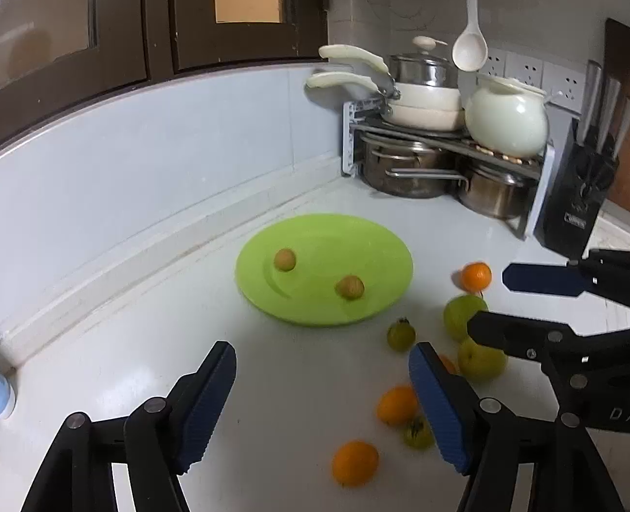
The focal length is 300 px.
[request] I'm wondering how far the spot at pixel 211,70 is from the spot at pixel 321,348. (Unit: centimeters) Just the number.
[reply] 44.4
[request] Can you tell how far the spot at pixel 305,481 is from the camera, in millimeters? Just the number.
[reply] 181
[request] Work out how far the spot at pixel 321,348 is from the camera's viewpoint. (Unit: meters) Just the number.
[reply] 0.289
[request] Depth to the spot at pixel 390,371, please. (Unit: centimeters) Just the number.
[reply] 26.1
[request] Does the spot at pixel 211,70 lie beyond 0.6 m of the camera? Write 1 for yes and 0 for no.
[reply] 0
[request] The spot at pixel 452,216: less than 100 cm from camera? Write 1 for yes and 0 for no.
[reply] 1
